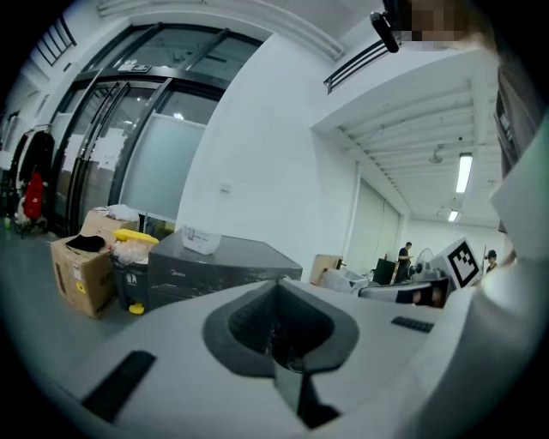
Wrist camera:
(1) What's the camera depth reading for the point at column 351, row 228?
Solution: 2.04 m.
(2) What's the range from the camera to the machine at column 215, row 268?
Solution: 0.37 m.
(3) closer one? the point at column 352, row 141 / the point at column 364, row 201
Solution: The point at column 352, row 141.
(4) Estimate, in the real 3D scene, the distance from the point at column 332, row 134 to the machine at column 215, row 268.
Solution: 2.16 m.
